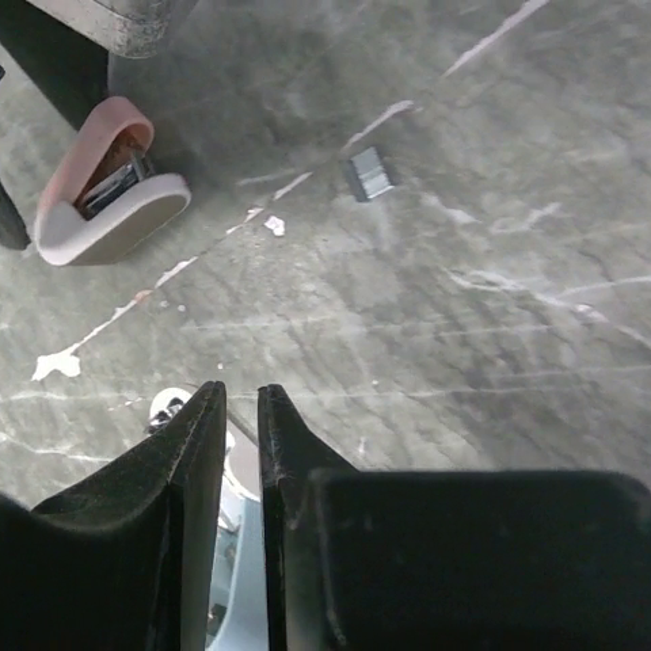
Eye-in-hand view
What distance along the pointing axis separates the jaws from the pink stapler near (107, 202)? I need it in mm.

~101 millimetres

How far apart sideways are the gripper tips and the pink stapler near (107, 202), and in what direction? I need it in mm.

left by 56 millimetres

